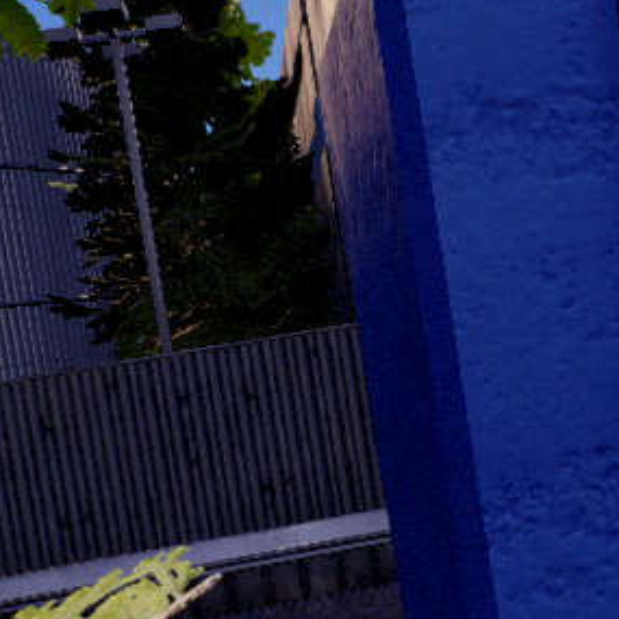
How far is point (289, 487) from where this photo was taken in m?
8.62

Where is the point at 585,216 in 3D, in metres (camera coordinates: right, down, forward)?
(0.58, -0.19, 1.48)

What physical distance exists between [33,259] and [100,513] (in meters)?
9.16

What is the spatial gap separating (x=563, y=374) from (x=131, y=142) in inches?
473

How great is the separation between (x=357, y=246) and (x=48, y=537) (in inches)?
303

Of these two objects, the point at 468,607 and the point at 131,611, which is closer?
the point at 468,607

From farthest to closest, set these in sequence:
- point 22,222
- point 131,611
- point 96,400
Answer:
point 22,222, point 96,400, point 131,611

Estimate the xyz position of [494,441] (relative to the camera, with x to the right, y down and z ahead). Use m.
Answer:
(0.39, 0.28, 1.44)

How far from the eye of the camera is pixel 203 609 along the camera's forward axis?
330 inches

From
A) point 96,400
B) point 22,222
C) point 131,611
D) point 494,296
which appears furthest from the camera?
point 22,222

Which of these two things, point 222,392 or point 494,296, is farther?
point 222,392

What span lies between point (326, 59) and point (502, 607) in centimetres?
162

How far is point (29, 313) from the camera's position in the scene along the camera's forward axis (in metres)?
15.7

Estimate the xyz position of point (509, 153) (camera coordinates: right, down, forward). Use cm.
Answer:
(42, -32, 148)

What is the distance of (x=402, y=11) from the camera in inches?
58.0

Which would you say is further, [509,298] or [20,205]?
[20,205]

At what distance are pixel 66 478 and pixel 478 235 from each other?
808 centimetres

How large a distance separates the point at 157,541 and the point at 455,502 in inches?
305

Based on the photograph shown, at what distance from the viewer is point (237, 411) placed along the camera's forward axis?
8647 millimetres

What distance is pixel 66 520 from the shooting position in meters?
8.40

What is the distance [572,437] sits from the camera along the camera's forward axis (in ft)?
4.78

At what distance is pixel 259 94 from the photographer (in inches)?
635

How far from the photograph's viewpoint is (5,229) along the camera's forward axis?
1568cm
